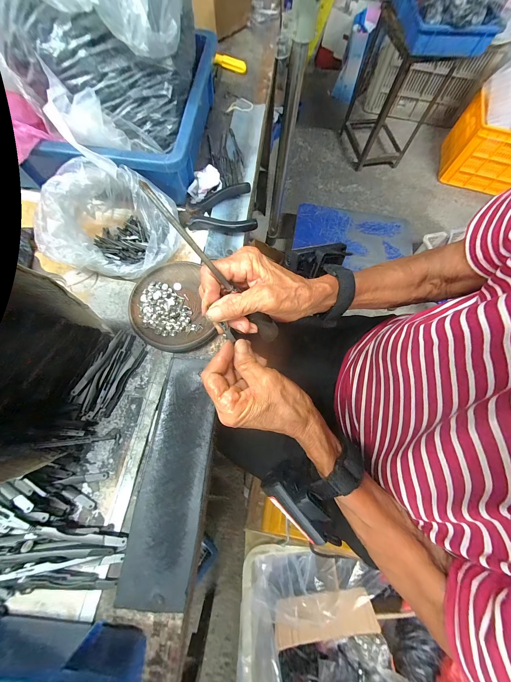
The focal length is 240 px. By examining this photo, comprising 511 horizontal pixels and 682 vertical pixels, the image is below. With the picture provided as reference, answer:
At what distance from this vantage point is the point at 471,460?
170mm

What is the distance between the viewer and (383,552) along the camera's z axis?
0.665ft

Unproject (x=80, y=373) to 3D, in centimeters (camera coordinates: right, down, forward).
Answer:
(-18.5, 3.4, 25.0)

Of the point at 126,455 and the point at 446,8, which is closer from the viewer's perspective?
the point at 126,455

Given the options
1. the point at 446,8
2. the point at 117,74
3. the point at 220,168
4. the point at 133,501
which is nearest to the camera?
the point at 133,501

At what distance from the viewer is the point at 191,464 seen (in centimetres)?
23.0

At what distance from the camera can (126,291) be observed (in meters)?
0.302

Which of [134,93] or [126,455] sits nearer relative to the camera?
[126,455]

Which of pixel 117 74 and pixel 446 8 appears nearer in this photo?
pixel 117 74

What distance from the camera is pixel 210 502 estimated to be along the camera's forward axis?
764 millimetres

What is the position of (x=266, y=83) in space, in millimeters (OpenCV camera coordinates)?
(21, -494, 454)

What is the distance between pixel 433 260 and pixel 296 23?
56.6cm

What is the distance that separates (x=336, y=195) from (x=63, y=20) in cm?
124.3

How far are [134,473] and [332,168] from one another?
161.3 cm

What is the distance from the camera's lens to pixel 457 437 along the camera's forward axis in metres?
0.179

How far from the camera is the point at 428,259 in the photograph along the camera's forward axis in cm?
28.0

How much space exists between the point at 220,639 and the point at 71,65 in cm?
120.8

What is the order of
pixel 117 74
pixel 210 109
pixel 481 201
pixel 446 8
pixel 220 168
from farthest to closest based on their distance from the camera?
pixel 481 201, pixel 446 8, pixel 210 109, pixel 220 168, pixel 117 74

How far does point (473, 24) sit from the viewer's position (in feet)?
2.490

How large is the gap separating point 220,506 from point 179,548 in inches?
26.03

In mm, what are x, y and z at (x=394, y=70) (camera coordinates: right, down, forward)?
(776, -1510, 1319)

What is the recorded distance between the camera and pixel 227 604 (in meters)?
0.685

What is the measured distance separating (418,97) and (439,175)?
19.59 inches
